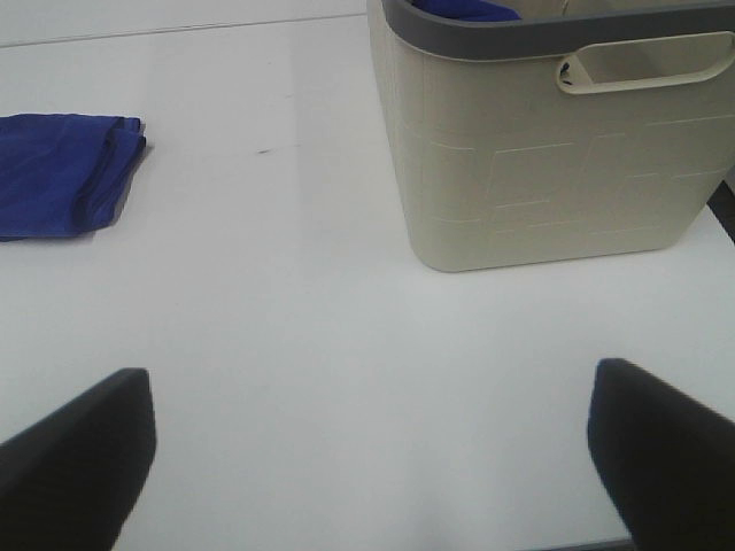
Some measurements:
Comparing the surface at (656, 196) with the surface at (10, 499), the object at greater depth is the surface at (656, 196).
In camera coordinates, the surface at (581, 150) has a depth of 14in.
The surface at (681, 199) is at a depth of 16in.
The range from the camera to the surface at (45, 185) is 20in.
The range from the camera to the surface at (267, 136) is 22in.
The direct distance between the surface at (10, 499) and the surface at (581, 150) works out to 13in.
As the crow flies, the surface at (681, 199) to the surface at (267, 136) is 14in.
